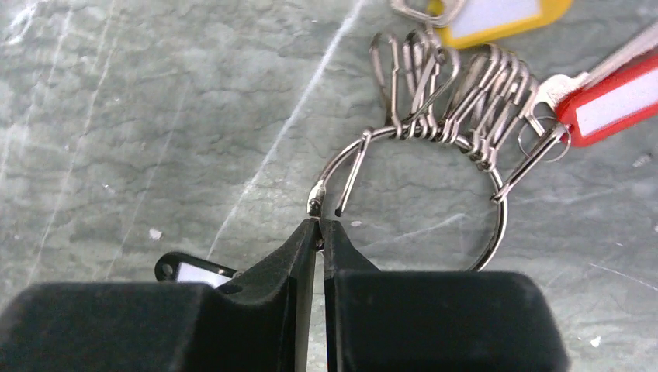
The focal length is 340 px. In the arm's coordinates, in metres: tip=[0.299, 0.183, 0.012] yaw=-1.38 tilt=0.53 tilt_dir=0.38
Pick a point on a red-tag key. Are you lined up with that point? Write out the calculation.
Red-tag key: pixel (609, 104)
Going straight down, the gripper lands at: (323, 222)
Error right in the image ~ 0.107 m
Error up in the image ~ 0.054 m
Image right, in the arm's axes = (cos(yaw), sin(yaw)) = (cos(-1.38), sin(-1.38)) = (0.190, -0.982)
Image up, in the arm's axes = (-sin(yaw), cos(yaw)) = (0.982, 0.190)
Move = error right * image right + error up * image up = 0.107 * (0.190, -0.982) + 0.054 * (0.982, 0.190) = (0.073, -0.095) m
New position = tip + move = (0.299, 0.183) + (0.073, -0.095) = (0.372, 0.088) m
Length of the move = sqrt(0.073**2 + (-0.095)**2) = 0.120 m
Lined up (within 0.02 m)? 0.120 >= 0.02, so no
